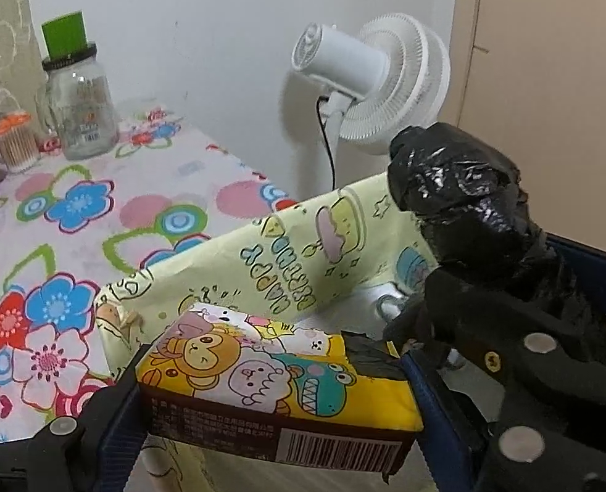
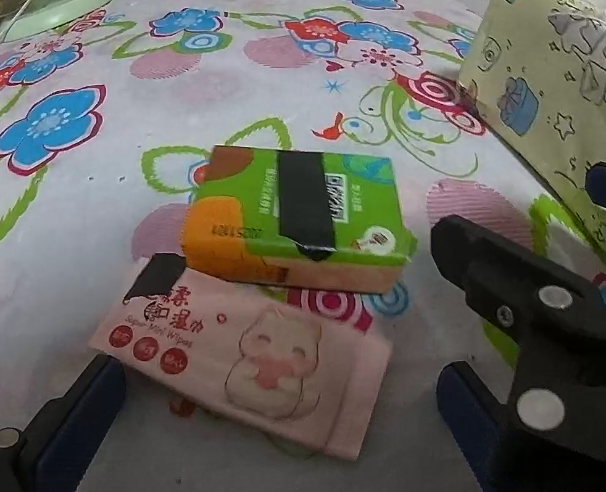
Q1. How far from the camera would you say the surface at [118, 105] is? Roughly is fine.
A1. I'd estimate 0.21 meters.

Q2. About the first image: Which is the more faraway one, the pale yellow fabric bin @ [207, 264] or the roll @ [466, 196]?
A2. Probably the pale yellow fabric bin.

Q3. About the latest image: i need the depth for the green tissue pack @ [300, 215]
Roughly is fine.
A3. The camera is 0.12 meters from the green tissue pack @ [300, 215].

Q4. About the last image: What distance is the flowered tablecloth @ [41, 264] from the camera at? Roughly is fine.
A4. It's about 0.13 meters away.

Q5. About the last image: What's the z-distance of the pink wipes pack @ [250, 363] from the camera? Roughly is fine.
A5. I'd say 0.11 meters.

